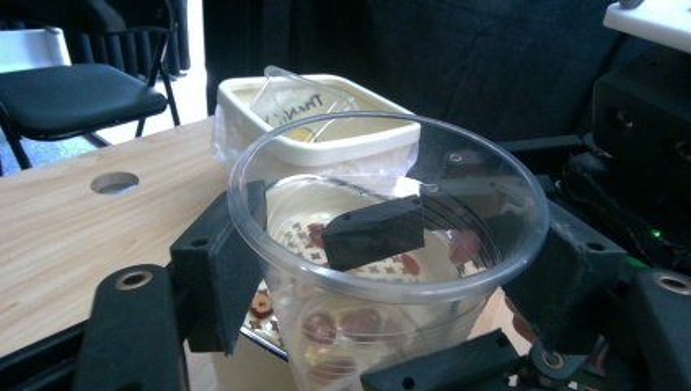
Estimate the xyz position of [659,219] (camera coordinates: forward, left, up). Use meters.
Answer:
(0.110, -0.099, -0.007)

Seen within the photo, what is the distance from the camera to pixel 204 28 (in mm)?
1303

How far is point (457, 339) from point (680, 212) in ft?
0.273

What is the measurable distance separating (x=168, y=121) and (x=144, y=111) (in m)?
0.771

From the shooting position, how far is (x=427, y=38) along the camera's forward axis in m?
1.145

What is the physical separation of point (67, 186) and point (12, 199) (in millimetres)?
47

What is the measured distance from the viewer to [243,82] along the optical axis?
0.355 meters

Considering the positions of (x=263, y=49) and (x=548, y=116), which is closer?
(x=548, y=116)

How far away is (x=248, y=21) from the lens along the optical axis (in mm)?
1343

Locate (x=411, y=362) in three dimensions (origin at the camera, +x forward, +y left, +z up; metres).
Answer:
(0.088, -0.016, -0.042)

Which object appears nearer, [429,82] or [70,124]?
[70,124]

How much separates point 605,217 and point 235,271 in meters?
0.118

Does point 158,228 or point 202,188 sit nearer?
point 158,228

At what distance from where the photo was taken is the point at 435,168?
0.376 ft

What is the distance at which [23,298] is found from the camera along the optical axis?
0.281 m

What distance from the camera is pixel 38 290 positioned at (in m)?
0.289

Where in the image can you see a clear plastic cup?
[383,325]

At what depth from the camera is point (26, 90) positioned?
90.5cm
